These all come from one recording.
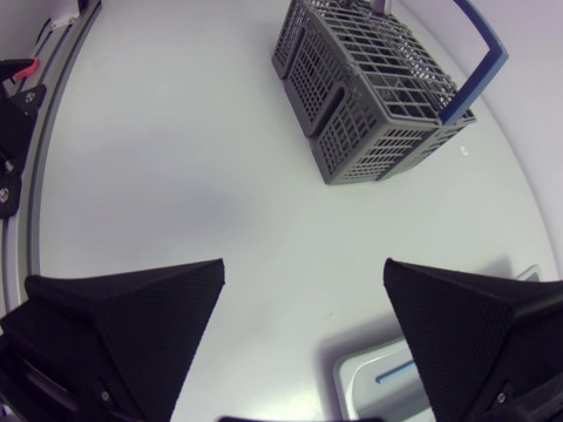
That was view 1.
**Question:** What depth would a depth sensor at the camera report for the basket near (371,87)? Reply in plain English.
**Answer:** 17.7 centimeters, roughly.

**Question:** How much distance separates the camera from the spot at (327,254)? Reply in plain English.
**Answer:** The spot at (327,254) sits about 25.2 centimeters away.

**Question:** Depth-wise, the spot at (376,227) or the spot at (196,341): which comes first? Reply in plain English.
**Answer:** The spot at (196,341).

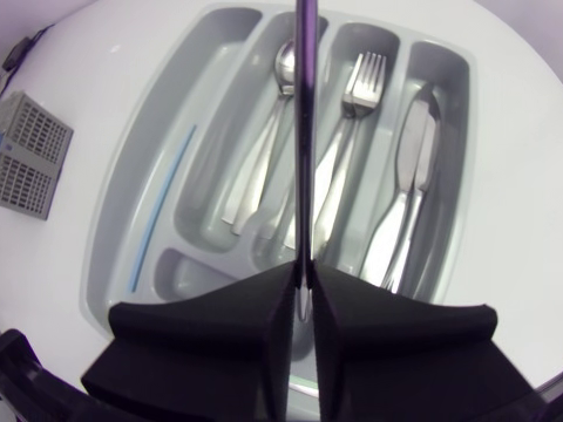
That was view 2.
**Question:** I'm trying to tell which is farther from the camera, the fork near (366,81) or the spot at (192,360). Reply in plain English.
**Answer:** The farther one is the fork near (366,81).

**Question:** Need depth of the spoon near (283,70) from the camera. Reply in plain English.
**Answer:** 22.8 centimeters from the camera.

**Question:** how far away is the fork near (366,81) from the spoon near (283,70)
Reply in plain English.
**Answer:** That's roughly 7.9 centimeters.

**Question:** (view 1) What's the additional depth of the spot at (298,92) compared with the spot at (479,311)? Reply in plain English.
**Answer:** 24.3 centimeters farther.

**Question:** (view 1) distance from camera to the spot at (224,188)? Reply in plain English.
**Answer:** Depth: 25.1 centimeters.

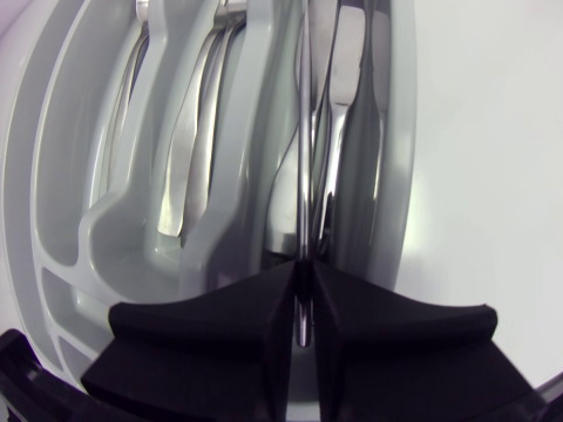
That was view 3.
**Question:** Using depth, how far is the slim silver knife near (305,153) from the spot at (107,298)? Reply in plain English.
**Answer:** ~11.5 centimeters

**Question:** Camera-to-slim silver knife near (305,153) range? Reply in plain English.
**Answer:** That's 11.7 centimeters.

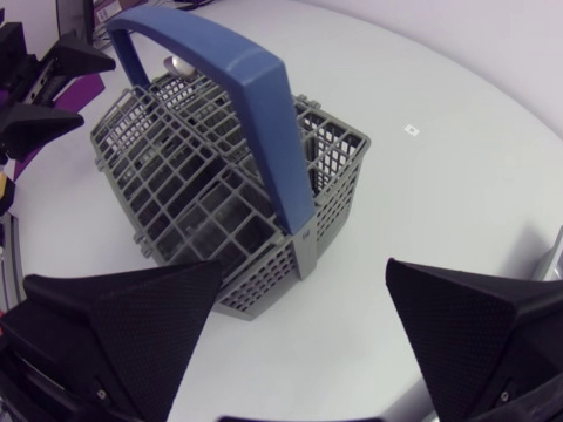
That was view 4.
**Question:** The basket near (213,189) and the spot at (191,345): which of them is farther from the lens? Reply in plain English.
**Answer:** The basket near (213,189) is further.

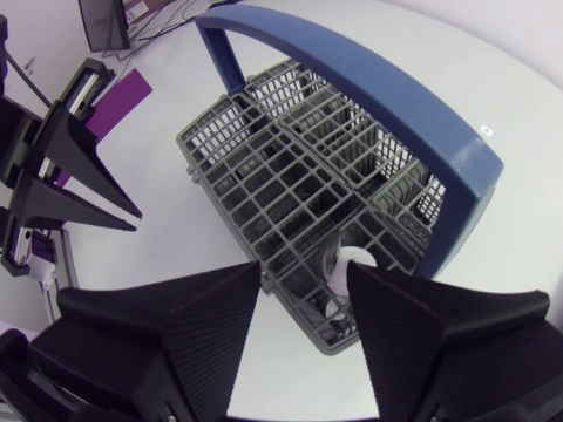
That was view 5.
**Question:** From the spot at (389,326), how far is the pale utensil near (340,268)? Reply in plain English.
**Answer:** About 5.5 centimeters, straight-line.

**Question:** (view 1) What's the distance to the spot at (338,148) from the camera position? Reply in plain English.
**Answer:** That's 24.3 centimeters.

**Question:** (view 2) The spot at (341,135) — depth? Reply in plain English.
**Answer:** Looks like 22.0 centimeters.

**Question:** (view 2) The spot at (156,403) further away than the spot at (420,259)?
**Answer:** No

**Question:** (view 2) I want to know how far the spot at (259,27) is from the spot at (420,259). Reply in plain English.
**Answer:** 24.0 centimeters or so.

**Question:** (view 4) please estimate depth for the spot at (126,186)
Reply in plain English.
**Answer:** Approximately 17.0 centimeters.

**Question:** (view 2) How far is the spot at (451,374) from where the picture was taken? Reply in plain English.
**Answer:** It's about 3.3 centimeters away.

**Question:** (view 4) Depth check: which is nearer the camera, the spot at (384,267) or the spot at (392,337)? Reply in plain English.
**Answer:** It looks like the spot at (392,337) is nearer.

